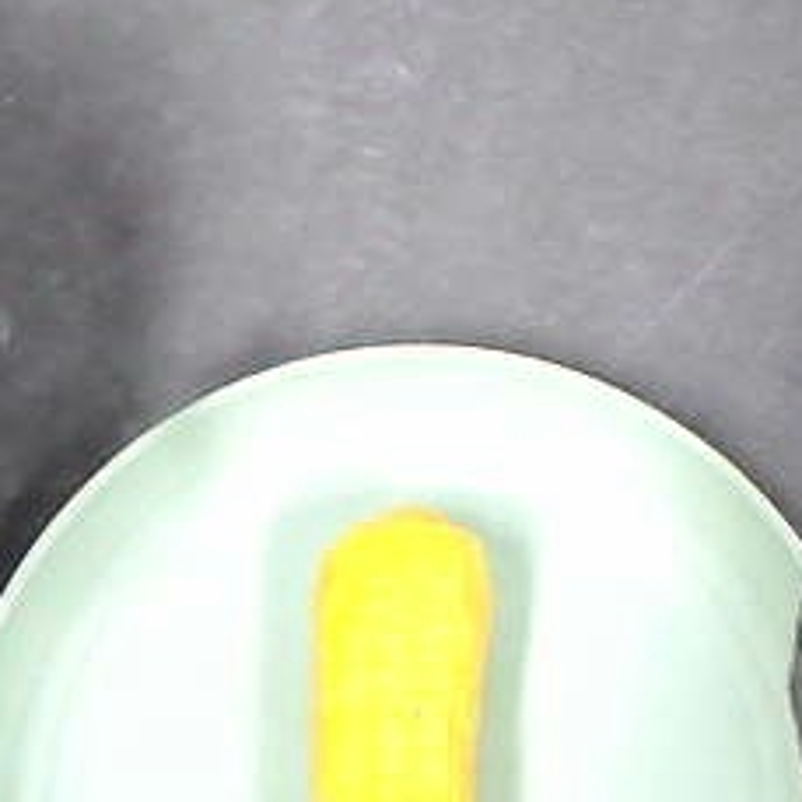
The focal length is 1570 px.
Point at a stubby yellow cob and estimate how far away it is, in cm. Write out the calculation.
Position in the image: (401, 614)
Edges: (316, 781), (470, 785)
Span in pixels = √((470 - 316)² + (785 - 781)²) = 154 px
Real span ≈ 3.1 cm
Distance from the camera = focal length × real span / span in pixels = 1570 × 3.1 / 154 = 31.6 cm
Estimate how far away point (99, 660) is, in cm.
36.9
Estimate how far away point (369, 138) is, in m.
0.44
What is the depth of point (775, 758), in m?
0.35
